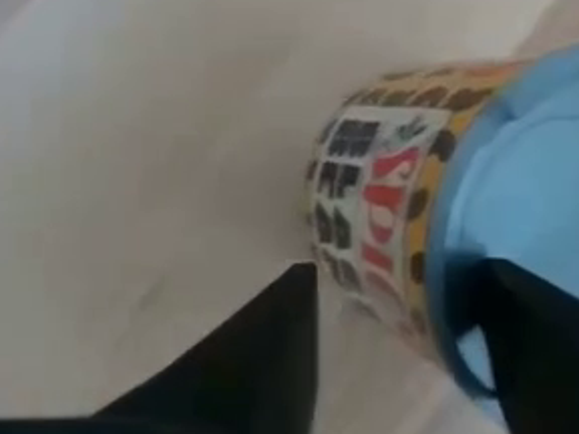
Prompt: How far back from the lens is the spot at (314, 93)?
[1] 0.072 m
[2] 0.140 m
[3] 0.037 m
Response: 2

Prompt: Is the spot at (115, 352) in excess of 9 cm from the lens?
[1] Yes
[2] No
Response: 1

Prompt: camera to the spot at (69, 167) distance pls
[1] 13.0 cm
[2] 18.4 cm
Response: 1

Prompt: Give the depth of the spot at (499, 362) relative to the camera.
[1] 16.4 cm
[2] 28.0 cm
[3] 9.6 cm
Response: 3

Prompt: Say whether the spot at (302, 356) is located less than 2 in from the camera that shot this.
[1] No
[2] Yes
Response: 1

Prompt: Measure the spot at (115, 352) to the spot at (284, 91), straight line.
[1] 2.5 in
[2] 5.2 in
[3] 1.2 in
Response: 1

